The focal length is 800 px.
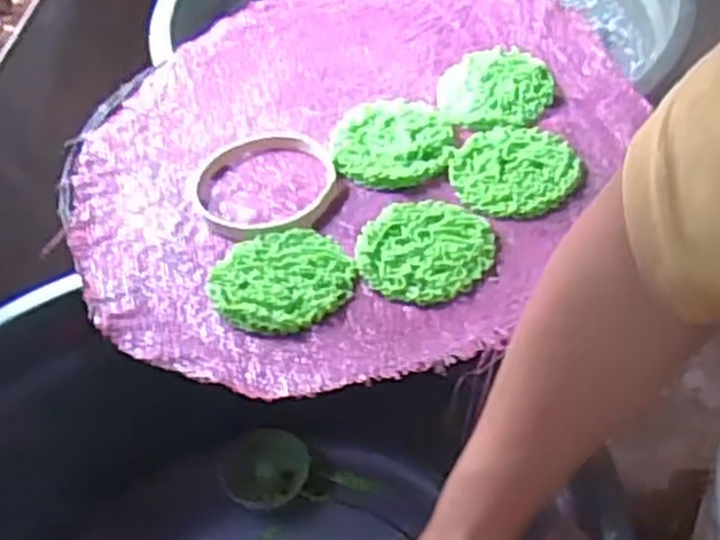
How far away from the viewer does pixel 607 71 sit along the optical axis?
1.790 ft

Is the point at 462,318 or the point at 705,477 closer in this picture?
the point at 462,318

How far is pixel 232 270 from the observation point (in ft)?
1.532

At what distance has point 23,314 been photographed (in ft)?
1.582

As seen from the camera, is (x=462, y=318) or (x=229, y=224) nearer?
(x=462, y=318)

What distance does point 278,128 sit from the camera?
564 millimetres

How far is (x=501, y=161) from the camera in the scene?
1.660ft

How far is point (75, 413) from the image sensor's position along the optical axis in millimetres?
517

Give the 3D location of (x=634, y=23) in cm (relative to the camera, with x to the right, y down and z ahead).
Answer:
(24.1, -20.8, 71.0)

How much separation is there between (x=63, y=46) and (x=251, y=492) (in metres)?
0.412

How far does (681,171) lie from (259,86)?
37.3 cm

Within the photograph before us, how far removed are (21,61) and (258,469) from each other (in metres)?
0.377

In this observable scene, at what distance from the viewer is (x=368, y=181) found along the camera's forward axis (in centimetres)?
51.4

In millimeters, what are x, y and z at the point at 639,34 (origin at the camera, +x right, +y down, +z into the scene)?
(243, -197, 704)

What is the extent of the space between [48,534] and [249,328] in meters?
0.213

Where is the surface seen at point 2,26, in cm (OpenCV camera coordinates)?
(-37.5, -24.8, 98.4)

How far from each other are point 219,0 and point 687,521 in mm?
591

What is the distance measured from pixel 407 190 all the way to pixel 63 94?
1.175ft

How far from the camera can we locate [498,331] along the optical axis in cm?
40.5

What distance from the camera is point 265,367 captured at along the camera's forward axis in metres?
0.416
